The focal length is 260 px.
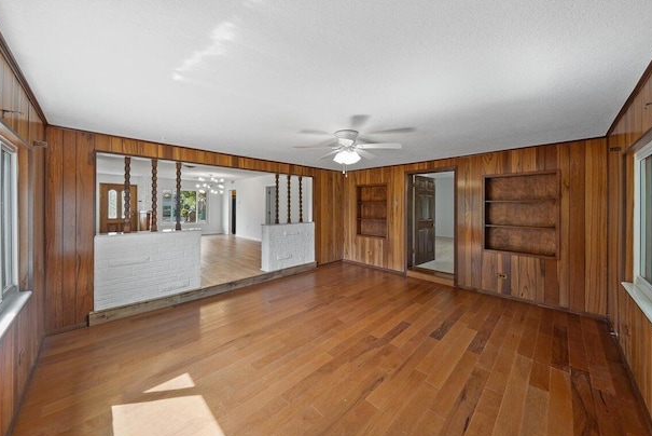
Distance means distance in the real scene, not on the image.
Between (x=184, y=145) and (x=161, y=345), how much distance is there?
102 inches

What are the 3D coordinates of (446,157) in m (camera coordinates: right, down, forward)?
(2.09, -1.06, 4.44)

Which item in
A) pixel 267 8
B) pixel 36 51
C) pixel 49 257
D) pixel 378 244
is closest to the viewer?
pixel 267 8

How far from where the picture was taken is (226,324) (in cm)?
310

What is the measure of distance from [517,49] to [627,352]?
2.66 metres

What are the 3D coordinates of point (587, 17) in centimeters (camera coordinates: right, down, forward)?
(124, -94, 119)

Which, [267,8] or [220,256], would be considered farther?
[220,256]

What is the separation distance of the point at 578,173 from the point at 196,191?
11.4m

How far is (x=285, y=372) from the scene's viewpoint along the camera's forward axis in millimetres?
2190

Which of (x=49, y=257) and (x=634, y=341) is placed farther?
(x=49, y=257)

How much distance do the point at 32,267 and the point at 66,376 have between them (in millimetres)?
962

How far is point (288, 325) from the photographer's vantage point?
9.98 ft

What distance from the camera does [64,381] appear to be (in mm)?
2109

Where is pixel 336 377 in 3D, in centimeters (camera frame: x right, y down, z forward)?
(9, 129, 213)

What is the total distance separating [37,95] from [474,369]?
4.25 meters

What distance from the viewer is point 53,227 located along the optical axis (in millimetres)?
2898

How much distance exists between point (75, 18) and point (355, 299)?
3757 millimetres

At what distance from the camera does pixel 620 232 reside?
8.12 ft

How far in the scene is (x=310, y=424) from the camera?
1.68 meters

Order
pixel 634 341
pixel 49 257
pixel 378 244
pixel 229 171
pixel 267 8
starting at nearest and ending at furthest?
pixel 267 8 < pixel 634 341 < pixel 49 257 < pixel 378 244 < pixel 229 171

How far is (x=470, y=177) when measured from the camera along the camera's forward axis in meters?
4.27

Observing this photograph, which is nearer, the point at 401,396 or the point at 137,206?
the point at 401,396

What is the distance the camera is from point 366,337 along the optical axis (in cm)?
276
